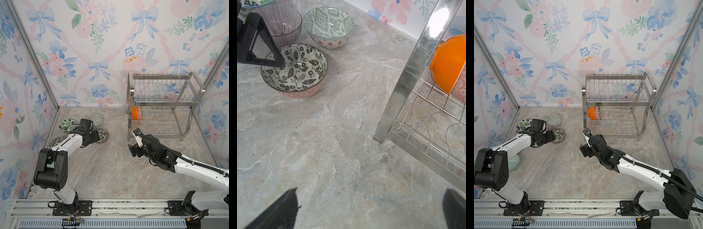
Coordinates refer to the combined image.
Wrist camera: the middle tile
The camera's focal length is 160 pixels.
<question>From the wrist cam's point of view, where is the orange bowl at x=451, y=62 relative to the gripper's aim, horizontally and vertically?</question>
<answer>15.2 cm to the right, then 3.1 cm up</answer>
<question>How far must the end effector move forward until its tips are level with the orange bowl at x=451, y=62?</question>
<answer>about 22.7 cm</answer>
